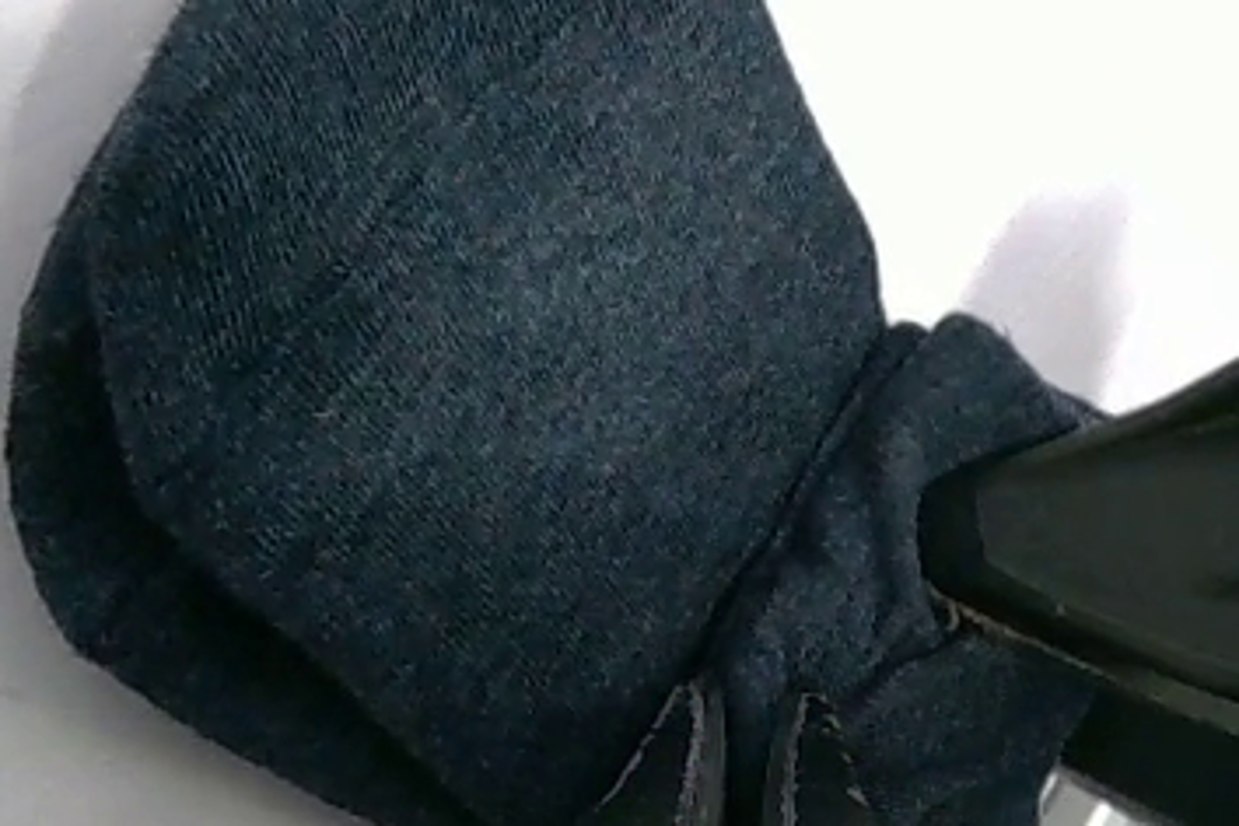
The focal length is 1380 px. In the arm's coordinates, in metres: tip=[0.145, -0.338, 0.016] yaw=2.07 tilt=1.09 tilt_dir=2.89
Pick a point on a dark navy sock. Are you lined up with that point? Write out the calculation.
Dark navy sock: pixel (463, 404)
Going straight down, the gripper lands at: (759, 717)
Error right in the image ≈ -0.036 m
Error up in the image ≈ 0.036 m
Image right, in the arm's axes = (cos(yaw), sin(yaw)) = (cos(2.07), sin(2.07)) = (-0.479, 0.878)
Image up, in the arm's axes = (-sin(yaw), cos(yaw)) = (-0.878, -0.479)
Move = error right * image right + error up * image up = -0.036 * (-0.479, 0.878) + 0.036 * (-0.878, -0.479) = (-0.014, -0.049) m
Target = tip + move = (0.145, -0.338) + (-0.014, -0.049) = (0.131, -0.387) m
Distance to move = sqrt((-0.014)^2 + (-0.049)^2) = 0.051 m
Lined up (within 0.02 m)? 0.051 >= 0.02, so no
